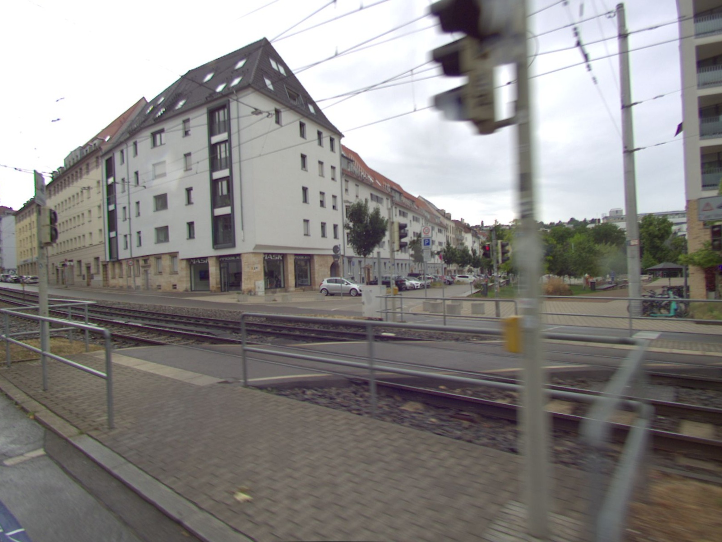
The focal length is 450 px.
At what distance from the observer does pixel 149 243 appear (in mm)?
43810

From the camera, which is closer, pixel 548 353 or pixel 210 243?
pixel 548 353

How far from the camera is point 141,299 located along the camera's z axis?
38.3 metres

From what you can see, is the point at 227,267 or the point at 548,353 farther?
the point at 227,267

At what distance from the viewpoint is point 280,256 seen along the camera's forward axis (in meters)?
39.2

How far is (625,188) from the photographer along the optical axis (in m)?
17.9

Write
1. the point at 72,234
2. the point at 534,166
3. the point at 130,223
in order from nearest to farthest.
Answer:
the point at 534,166
the point at 130,223
the point at 72,234

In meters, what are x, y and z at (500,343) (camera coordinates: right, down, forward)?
(3.34, 1.68, 11.05)

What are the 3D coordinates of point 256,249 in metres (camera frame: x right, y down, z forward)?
(-8.42, -1.69, 35.80)

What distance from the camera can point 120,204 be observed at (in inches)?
1928

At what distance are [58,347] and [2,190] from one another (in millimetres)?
63711

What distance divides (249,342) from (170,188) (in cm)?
3521

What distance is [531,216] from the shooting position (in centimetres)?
243

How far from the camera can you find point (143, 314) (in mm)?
22314

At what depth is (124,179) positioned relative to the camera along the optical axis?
48044mm

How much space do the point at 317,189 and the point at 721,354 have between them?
38791mm

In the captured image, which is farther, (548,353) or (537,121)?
(548,353)

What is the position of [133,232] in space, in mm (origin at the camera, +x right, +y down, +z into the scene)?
(-24142, -3977, 46469)

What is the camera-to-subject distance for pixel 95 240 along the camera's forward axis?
55.4m

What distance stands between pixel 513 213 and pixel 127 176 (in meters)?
53.0

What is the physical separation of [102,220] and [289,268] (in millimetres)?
29001

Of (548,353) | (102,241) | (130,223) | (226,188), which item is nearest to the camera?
(548,353)

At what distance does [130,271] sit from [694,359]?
50103 millimetres
